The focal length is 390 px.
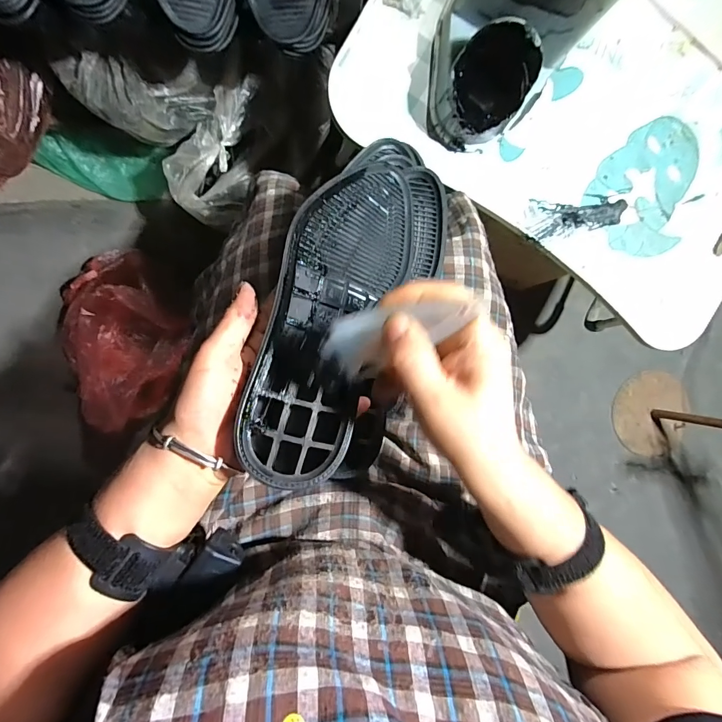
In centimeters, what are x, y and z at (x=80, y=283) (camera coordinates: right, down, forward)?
(-50.5, -14.0, 70.4)

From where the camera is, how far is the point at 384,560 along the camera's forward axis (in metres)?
0.29

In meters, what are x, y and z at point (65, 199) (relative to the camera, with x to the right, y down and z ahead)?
(-0.582, -0.318, 0.769)

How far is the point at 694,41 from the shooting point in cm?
49.0

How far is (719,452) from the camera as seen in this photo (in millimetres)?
958

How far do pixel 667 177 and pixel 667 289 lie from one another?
0.469 feet

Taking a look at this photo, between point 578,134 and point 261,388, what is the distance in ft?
1.67

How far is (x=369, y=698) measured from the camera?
178 millimetres

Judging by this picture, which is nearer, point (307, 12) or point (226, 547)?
point (226, 547)

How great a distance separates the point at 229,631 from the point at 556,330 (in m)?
0.88

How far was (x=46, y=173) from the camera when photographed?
740 millimetres

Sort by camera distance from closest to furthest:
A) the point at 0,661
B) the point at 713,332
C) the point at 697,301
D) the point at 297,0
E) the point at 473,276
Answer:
the point at 0,661 → the point at 473,276 → the point at 297,0 → the point at 697,301 → the point at 713,332

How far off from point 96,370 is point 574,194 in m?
0.80

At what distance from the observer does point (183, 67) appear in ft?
1.79

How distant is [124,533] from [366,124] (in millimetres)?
460

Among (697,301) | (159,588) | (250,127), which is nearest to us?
(159,588)

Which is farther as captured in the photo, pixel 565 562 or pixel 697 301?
pixel 697 301

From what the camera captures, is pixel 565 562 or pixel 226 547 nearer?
pixel 565 562

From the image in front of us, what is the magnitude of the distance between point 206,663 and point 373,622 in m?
0.09

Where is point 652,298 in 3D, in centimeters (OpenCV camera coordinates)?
(37.9, -8.1, 50.7)

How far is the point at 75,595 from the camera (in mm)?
232

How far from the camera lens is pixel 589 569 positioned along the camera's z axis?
24.8cm

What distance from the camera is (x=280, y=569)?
268 millimetres
